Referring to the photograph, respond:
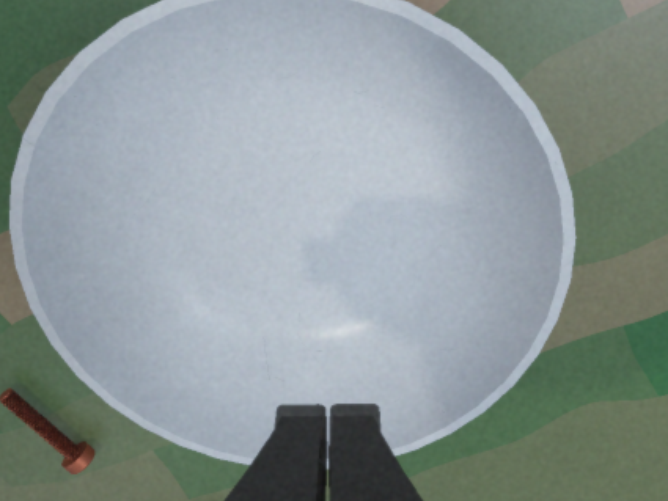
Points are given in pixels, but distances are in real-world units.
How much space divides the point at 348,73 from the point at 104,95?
61mm

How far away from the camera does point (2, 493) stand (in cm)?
27.2

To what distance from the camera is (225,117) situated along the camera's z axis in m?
0.189

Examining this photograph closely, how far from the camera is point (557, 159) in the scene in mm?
159

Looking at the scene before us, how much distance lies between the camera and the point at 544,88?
187mm

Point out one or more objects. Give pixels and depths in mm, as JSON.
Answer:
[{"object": "bowl", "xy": [291, 215], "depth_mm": 204}, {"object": "bolt", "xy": [51, 432], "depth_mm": 245}]

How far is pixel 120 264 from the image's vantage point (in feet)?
0.660

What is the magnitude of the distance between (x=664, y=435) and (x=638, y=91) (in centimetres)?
13.6

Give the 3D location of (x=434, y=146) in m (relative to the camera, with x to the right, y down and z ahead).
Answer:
(0.028, -0.029, 0.188)

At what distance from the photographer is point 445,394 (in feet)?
0.676

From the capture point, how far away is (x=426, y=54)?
0.161 m

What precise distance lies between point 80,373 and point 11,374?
0.210 feet

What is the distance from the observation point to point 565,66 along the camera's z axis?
0.604 feet

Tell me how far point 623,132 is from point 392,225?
0.072m

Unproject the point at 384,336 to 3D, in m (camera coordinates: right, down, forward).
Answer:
(0.016, 0.028, 0.219)
